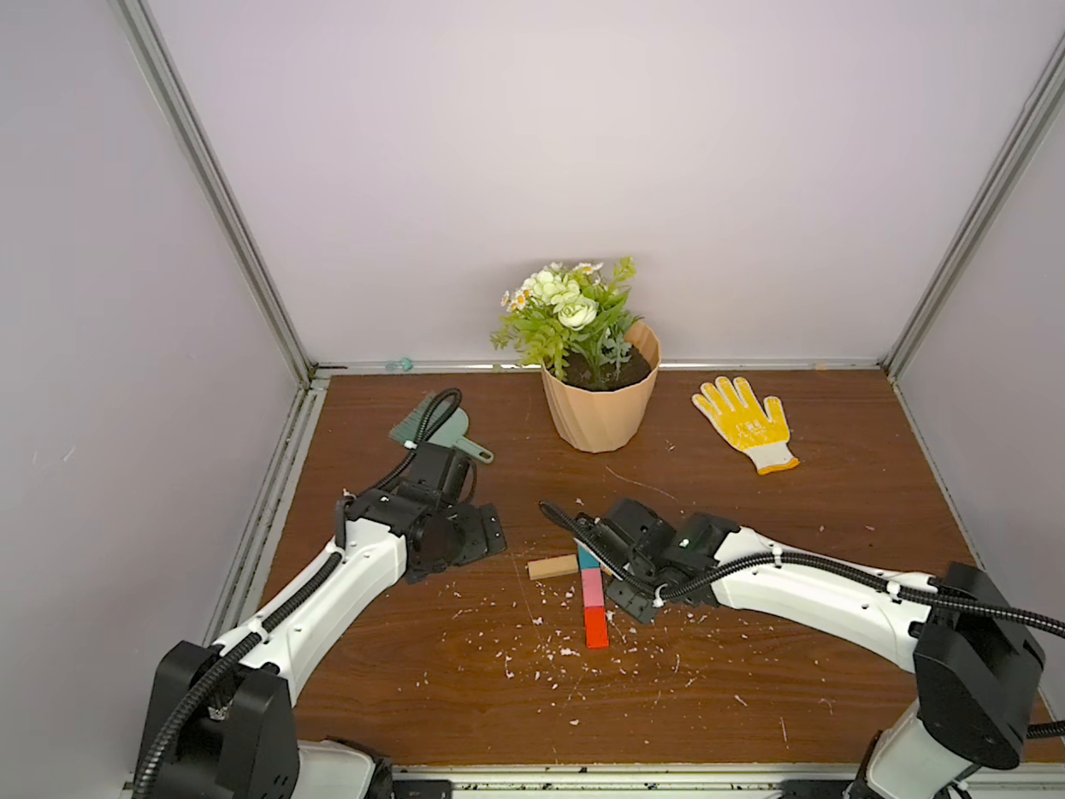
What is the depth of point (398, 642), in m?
0.900
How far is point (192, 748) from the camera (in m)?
0.437
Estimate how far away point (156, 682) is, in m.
0.431
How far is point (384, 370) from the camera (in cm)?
126.9
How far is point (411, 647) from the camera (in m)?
0.897
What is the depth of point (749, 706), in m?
0.829
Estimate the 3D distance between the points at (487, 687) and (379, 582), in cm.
36.8
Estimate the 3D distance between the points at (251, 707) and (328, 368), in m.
0.960
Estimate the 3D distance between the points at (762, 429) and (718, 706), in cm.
49.9
